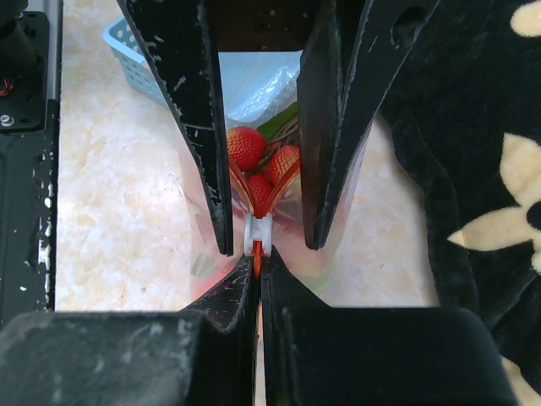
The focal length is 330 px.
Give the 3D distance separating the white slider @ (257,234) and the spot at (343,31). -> Straight-line distance, the white slider @ (257,234) to the spot at (343,31): 7.2 cm.
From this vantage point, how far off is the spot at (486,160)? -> In camera coordinates, the spot at (486,160) has a depth of 33.2 cm.
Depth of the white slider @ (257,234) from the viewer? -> From where the picture was taken, the white slider @ (257,234) is about 12.5 cm away.
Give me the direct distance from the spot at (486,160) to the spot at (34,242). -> The straight-line distance between the spot at (486,160) and the spot at (34,242) is 47.8 cm.
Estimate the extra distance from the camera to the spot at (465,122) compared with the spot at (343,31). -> Measured from the camera, the spot at (465,122) sits behind the spot at (343,31) by 26.6 cm.
